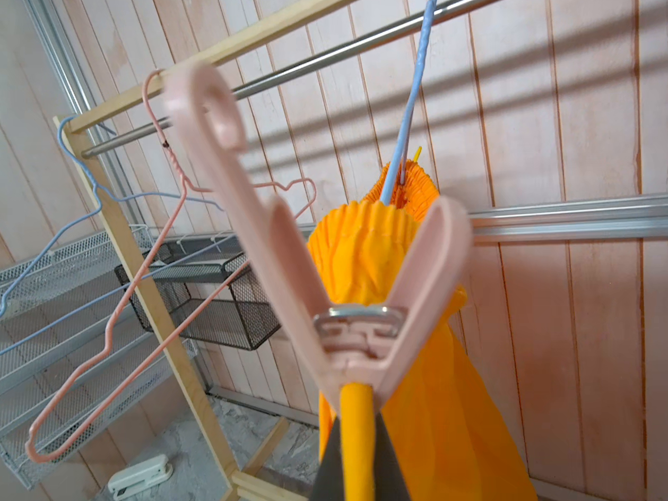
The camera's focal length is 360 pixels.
1. What is the Euclidean distance between the point at (x=112, y=208) and the point at (x=19, y=386)?
A. 0.392 metres
B. 0.271 metres
C. 0.565 metres
D. 0.815 metres
A
2. Report the point-to-point distance between the point at (x=305, y=160) and the point at (x=182, y=454).
A. 0.313 metres
B. 0.443 metres
C. 0.221 metres
D. 0.628 metres
D
3. Tell me how far it is between the point at (x=477, y=176) and the point at (x=425, y=98).
A. 0.108 metres
B. 0.205 metres
C. 0.057 metres
A
4. Which would the camera see as farther away: the point at (x=477, y=176) or the point at (x=112, y=208)?
A. the point at (x=112, y=208)
B. the point at (x=477, y=176)
A
5. Nearer to camera: the point at (x=19, y=386), or the point at (x=425, y=98)?
A. the point at (x=19, y=386)
B. the point at (x=425, y=98)
B
6. depth of the point at (x=546, y=224)
A. 0.365 metres
B. 0.169 metres
A
